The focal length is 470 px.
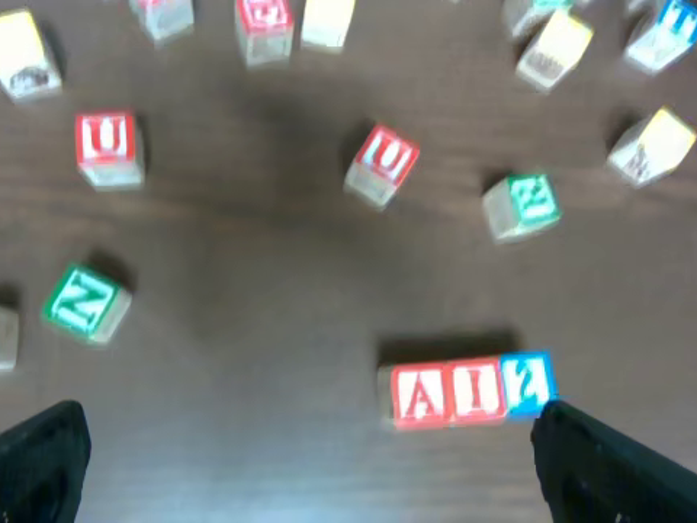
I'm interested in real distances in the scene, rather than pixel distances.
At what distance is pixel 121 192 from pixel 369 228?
0.151m

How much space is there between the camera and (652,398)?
309 millimetres

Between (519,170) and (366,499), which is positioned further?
(519,170)

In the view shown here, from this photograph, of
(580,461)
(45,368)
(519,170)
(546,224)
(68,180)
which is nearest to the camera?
(580,461)

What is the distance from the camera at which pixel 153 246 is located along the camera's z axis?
10.42 inches

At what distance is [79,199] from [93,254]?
0.035 metres

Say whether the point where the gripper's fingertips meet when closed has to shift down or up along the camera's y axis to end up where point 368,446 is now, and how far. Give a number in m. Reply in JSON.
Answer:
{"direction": "down", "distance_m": 0.070}

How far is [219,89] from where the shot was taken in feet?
0.970

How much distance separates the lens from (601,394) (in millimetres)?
302

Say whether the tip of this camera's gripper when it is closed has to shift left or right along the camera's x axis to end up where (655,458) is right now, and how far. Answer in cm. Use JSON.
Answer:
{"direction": "right", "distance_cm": 5.4}

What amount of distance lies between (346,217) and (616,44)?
0.255m

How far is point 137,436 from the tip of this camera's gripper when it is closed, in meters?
0.188

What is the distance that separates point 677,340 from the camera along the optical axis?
322 mm

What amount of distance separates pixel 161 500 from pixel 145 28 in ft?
0.932

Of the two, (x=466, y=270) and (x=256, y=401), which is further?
(x=466, y=270)

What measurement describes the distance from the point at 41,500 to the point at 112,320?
0.172m

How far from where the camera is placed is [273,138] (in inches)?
11.63

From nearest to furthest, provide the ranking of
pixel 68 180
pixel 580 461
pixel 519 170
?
1. pixel 580 461
2. pixel 68 180
3. pixel 519 170

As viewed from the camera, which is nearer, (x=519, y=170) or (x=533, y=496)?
(x=533, y=496)

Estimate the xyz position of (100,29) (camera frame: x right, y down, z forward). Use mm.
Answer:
(-159, -149, 288)

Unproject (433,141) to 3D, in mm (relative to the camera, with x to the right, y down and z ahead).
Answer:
(55, -79, 318)

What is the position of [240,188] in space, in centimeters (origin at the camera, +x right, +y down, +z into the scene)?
(-6.6, -4.5, 28.4)

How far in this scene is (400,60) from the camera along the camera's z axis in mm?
328

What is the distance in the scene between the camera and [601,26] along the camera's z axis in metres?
0.372

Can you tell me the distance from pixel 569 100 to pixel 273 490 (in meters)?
0.324

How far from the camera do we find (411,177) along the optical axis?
0.309 meters

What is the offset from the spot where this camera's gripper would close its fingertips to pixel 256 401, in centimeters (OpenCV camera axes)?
(-4.2, 4.4, 16.3)
